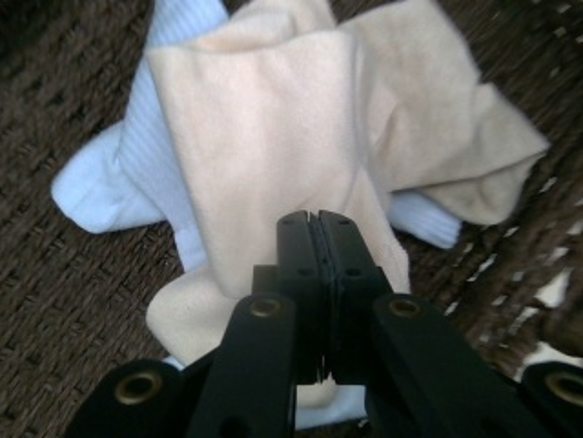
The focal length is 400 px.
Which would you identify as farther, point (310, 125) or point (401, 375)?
point (310, 125)

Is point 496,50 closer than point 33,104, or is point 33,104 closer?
point 33,104

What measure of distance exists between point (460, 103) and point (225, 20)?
0.347ft

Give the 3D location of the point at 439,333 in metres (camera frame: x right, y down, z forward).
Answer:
(0.024, 0.019, 0.066)

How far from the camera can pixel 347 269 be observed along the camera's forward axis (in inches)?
3.31

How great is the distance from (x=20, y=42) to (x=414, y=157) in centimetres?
18.7

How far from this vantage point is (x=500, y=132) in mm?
183

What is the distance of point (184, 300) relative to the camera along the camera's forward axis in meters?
0.142

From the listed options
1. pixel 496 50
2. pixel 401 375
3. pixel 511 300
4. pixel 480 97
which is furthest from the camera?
pixel 496 50

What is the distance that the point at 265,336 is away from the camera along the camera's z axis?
65mm

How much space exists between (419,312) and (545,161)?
185mm

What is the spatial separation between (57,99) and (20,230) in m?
0.062

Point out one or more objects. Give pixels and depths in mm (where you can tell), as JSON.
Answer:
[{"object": "beige cloth", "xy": [272, 137]}, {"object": "pale blue ribbed sock", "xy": [115, 172], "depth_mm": 164}]

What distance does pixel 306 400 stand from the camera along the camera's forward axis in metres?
0.147

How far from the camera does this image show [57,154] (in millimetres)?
176

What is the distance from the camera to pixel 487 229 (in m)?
0.205

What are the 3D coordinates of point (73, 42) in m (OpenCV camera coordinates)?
(-0.101, -0.081, 0.177)

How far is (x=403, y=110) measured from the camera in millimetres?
182
